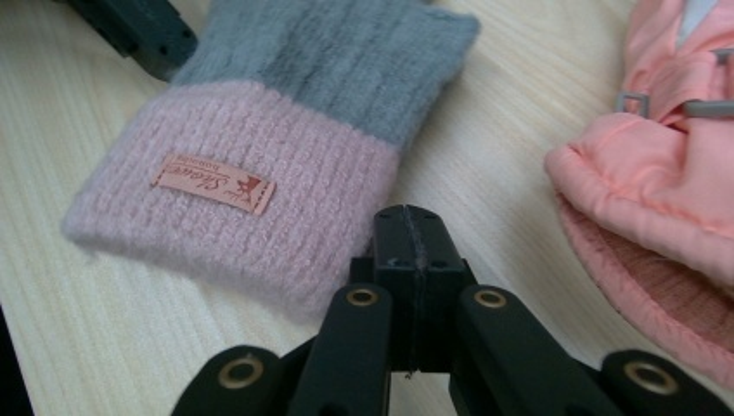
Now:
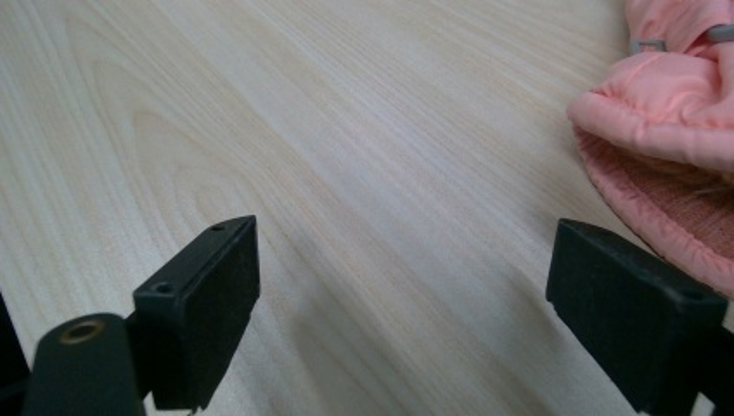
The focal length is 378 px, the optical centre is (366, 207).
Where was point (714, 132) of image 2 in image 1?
[665, 218]
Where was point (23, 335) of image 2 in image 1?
[11, 327]
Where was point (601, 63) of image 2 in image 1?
[594, 100]
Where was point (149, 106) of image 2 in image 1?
[141, 106]
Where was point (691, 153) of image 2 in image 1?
[641, 235]
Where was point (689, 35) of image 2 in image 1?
[668, 103]
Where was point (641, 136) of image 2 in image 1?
[600, 209]
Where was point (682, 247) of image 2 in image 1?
[638, 305]
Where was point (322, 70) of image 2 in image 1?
hidden
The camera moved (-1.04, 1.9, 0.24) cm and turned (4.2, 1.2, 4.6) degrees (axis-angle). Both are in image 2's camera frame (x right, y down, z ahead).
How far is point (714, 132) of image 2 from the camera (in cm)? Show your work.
Match in image 1: (665, 218)
Lens distortion: small
Without the rotation = (665, 218) rotated by (-4.2, -1.2, -4.6) degrees = (654, 222)
Shift in y = 222 - 132 = 90 px
Pixels from centre = 222 - 207 = 15 px
Depth = (focal length · move down - pixels from centre · move ahead) / shift = (378 · 1.9 - 15 · 0.24) / 90 = (718.2 - 3.6) / 90 = 714.6 / 90 = 7.9 cm
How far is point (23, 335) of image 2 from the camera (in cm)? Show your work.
Match in image 1: (11, 327)
Lens distortion: small
Without the rotation = (11, 327) rotated by (-4.2, -1.2, -4.6) degrees = (-3, 391)
Shift in y = 391 - 335 = 56 px
Pixels from centre = 391 - 207 = 184 px
Depth = (focal length · move down - pixels from centre · move ahead) / shift = (378 · 1.9 - 184 · 0.24) / 56 = (718.2 - 44.16) / 56 = 674.04 / 56 = 12.0 cm
